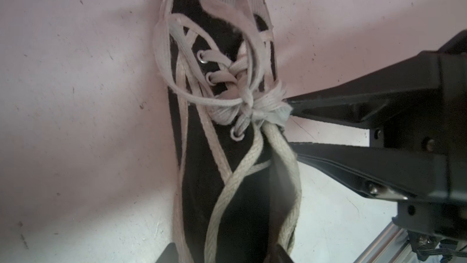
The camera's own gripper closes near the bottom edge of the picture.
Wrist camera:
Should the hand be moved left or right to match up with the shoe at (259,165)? From what I can see, right.
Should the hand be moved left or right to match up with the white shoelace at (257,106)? From what I can see, right.
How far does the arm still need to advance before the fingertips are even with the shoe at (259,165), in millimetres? Estimated 43 millimetres.
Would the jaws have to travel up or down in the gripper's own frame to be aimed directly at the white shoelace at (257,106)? The gripper should go up.
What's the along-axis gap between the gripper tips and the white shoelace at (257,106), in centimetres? It's 4.6 centimetres.
